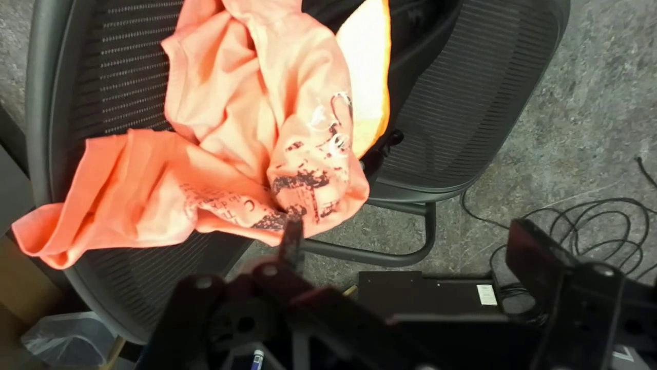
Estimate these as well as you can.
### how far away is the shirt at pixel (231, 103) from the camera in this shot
It's about 0.324 m away.

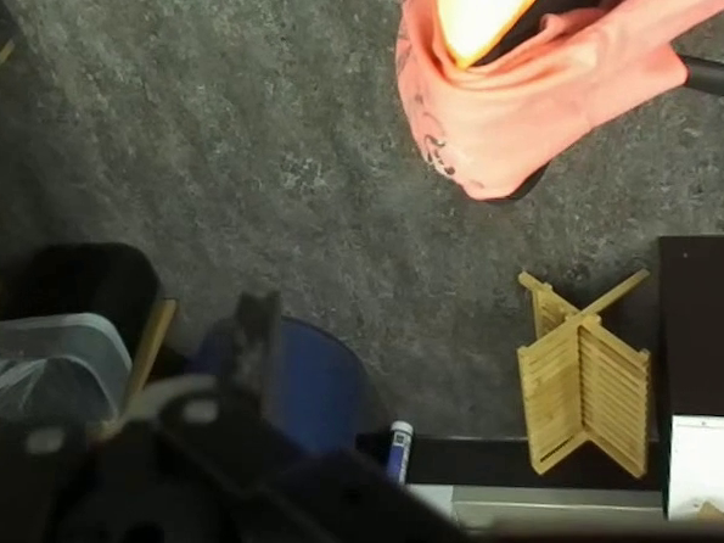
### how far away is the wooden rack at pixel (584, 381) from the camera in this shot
It's about 2.112 m away.

